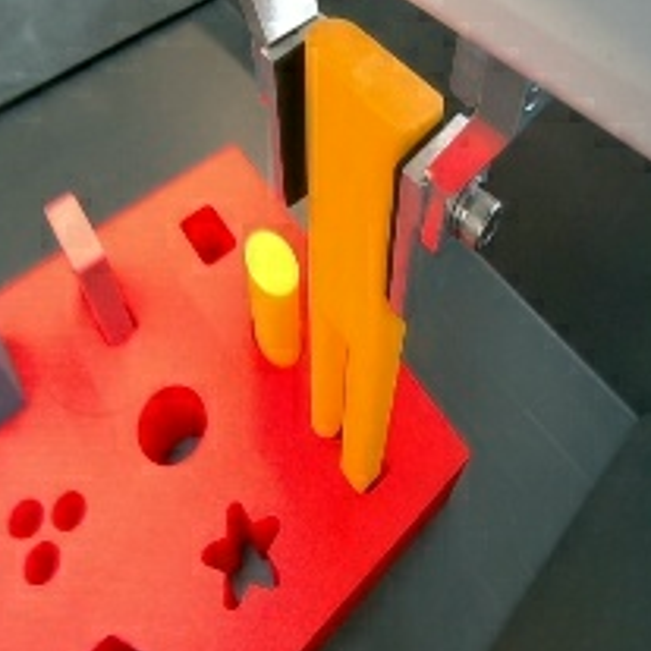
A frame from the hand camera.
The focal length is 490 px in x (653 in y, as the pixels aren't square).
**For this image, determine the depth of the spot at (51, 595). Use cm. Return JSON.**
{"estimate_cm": 22.4}

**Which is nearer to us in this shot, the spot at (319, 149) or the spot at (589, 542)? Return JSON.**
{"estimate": "spot at (319, 149)"}

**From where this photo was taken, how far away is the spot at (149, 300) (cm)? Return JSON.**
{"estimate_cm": 29.4}

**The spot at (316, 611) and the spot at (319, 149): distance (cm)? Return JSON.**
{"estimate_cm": 16.1}

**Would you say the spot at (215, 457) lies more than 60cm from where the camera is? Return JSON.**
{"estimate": false}

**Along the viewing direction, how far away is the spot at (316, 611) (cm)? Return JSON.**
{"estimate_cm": 22.4}

